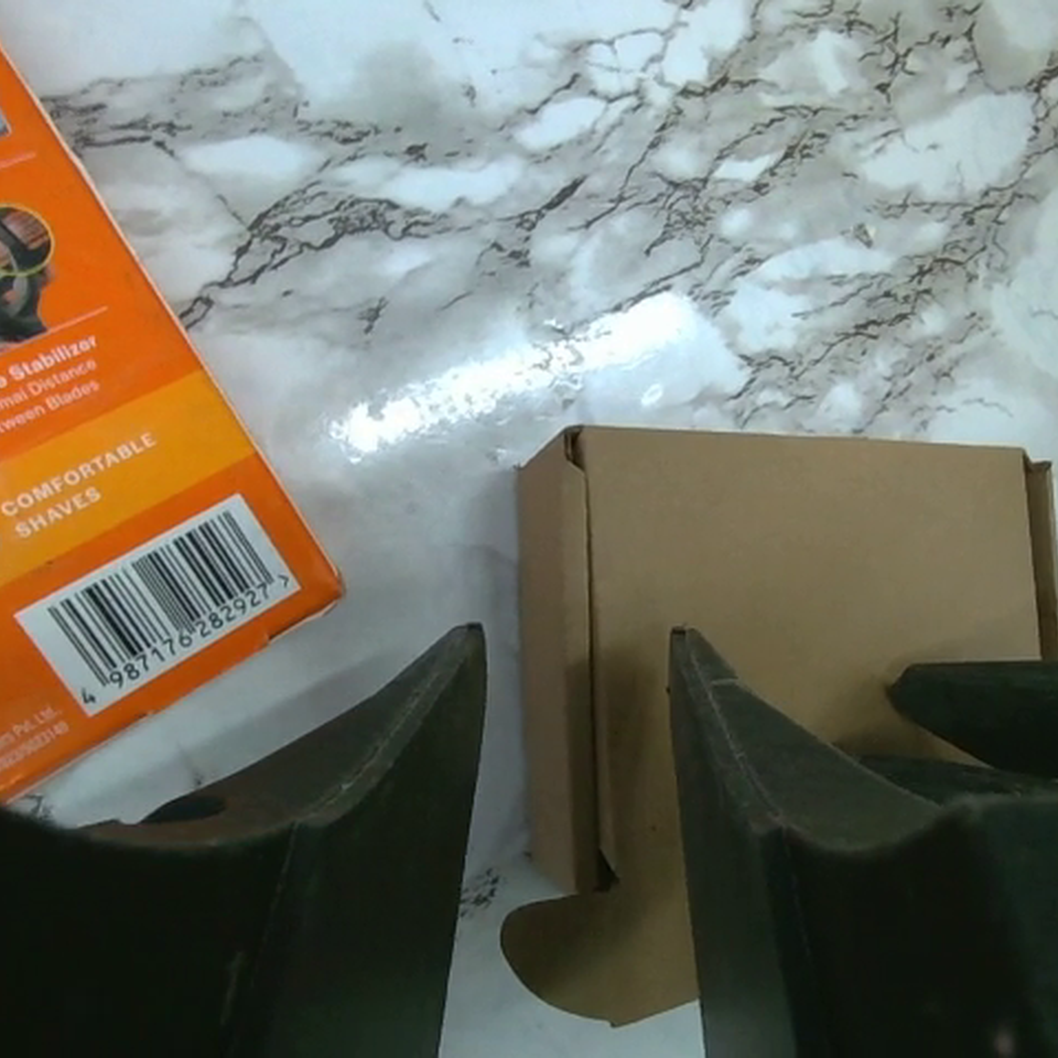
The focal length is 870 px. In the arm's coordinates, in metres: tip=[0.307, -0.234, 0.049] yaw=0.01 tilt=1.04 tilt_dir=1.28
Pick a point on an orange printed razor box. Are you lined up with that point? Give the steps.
Orange printed razor box: pixel (56, 444)
Going straight down, the gripper lands at: (551, 646)
Offset right in the picture: about -0.080 m
Offset up in the picture: about 0.031 m
Picture right, in the arm's axes = (cos(yaw), sin(yaw)) = (cos(0.01), sin(0.01)) = (1.000, 0.010)
Picture up, in the arm's axes = (-sin(yaw), cos(yaw)) = (-0.010, 1.000)
Move = offset right * picture right + offset up * picture up = -0.080 * (1.000, 0.010) + 0.031 * (-0.010, 1.000) = (-0.080, 0.030) m
Goal = tip + move = (0.307, -0.234) + (-0.080, 0.030) = (0.227, -0.204) m
Length of the move = sqrt((-0.080)^2 + 0.030^2) = 0.085 m
Lined up (within 0.02 m)? 0.085 >= 0.02, so no
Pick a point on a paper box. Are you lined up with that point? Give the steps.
Paper box: pixel (816, 549)
Going straight down, the gripper lands at: (551, 646)
Offset right in the picture: about 0.058 m
Offset up in the picture: about 0.019 m
Picture right, in the arm's axes = (cos(yaw), sin(yaw)) = (cos(0.01), sin(0.01)) = (1.000, 0.010)
Picture up, in the arm's axes = (-sin(yaw), cos(yaw)) = (-0.010, 1.000)
Move = offset right * picture right + offset up * picture up = 0.058 * (1.000, 0.010) + 0.019 * (-0.010, 1.000) = (0.058, 0.020) m
Goal = tip + move = (0.307, -0.234) + (0.058, 0.020) = (0.365, -0.214) m
Length of the move = sqrt(0.058^2 + 0.020^2) = 0.061 m
Lined up (within 0.02 m)? 0.061 >= 0.02, so no
